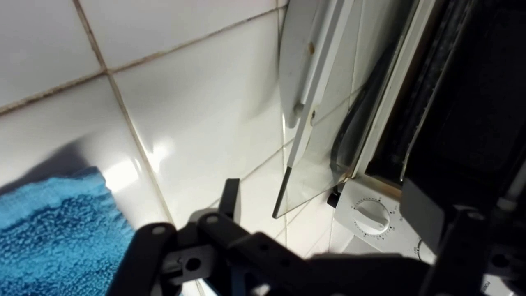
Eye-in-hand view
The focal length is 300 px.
The timer knob at pixel (370, 214) is roughly 3.8 cm across.
From where the picture was taken, the timer knob at pixel (370, 214) is about 35.4 cm away.
